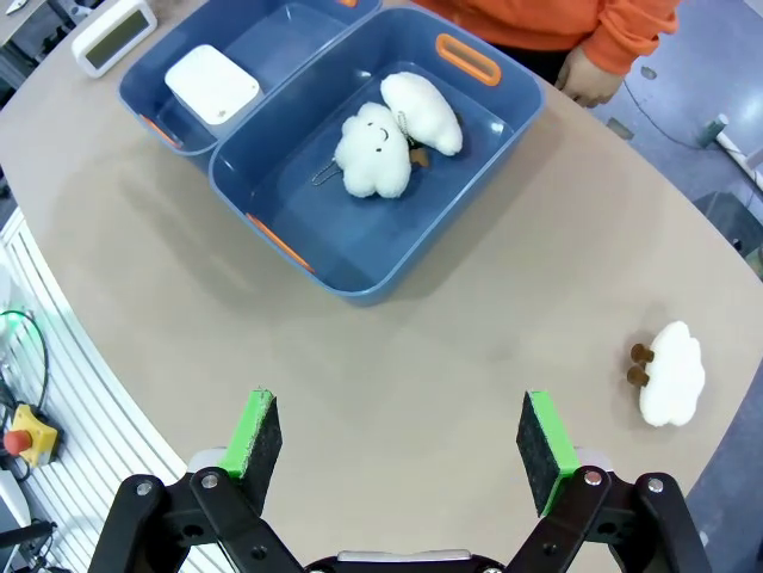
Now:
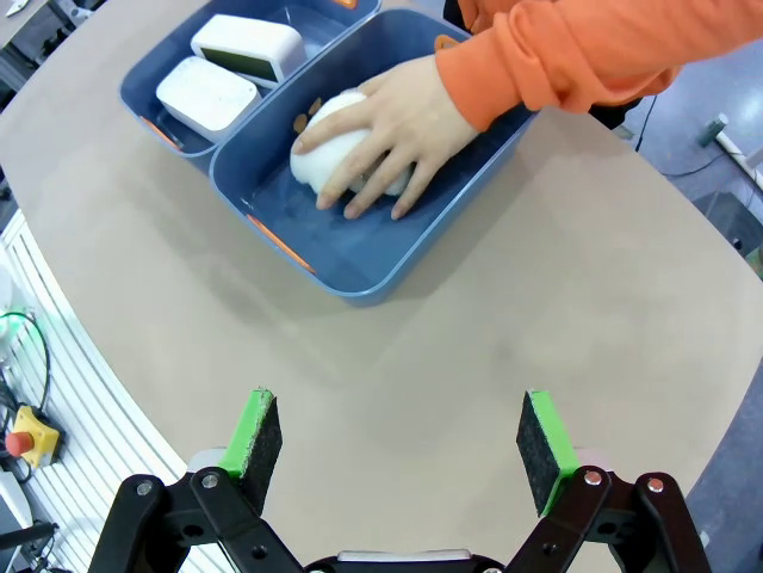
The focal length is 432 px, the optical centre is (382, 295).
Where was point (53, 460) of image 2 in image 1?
[51, 458]
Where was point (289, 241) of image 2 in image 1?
[288, 240]
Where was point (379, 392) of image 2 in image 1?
[379, 391]
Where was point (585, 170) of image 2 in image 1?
[586, 169]
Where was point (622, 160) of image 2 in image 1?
[622, 160]
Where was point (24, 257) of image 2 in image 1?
[23, 255]
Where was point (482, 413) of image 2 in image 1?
[481, 413]
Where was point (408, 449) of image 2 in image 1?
[407, 449]
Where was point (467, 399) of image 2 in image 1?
[467, 399]
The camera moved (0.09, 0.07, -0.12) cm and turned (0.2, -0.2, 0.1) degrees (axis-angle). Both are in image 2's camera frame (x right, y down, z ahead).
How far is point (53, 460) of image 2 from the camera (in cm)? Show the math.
Match in image 1: (51, 458)
Lens distortion: too large to triangulate
Depth by eye ≈ 53.5 cm
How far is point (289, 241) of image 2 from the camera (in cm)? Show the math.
Match in image 1: (288, 240)
Lens distortion: small
Without the rotation = (288, 240) rotated by (-0.2, 0.2, -0.1) degrees = (290, 242)
Shift in x = 290 − 289 = 1 px, too small to triangulate
Depth by eye ≈ 42.8 cm
